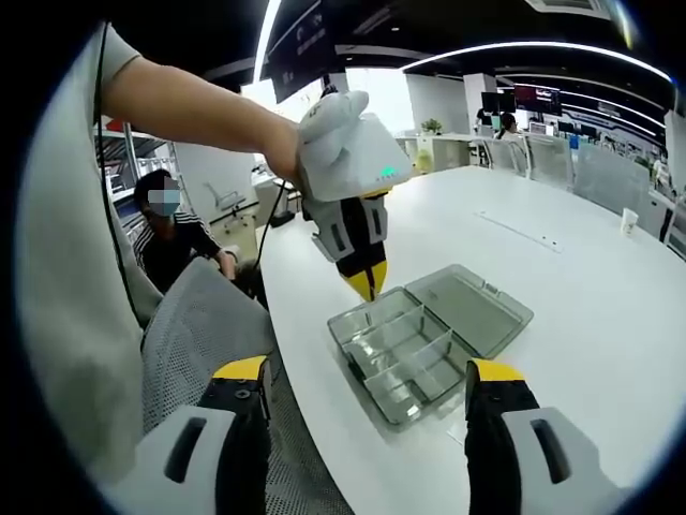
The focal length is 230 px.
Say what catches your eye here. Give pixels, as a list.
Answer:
- mesh chair (205, 322)
- table (600, 322)

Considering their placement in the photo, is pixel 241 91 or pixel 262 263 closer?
pixel 262 263

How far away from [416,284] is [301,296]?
0.692 ft

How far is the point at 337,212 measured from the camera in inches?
7.81

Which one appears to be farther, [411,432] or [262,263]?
[262,263]

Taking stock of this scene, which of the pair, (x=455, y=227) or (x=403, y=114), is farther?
(x=403, y=114)

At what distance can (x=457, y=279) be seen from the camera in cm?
34.4

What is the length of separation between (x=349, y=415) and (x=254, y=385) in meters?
0.19

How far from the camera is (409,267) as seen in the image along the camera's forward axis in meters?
0.43

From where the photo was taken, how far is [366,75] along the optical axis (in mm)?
3776

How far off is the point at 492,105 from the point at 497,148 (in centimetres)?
202.1

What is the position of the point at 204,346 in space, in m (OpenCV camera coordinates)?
(-0.195, 0.106, 0.219)

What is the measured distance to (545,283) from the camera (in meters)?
0.31

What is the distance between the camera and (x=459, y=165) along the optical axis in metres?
3.94

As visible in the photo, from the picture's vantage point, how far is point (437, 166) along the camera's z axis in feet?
12.45

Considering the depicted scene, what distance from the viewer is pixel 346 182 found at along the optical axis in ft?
0.45

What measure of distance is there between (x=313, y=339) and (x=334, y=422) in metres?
0.14

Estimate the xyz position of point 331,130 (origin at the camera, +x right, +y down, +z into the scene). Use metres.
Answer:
(-0.016, -0.075, 0.114)
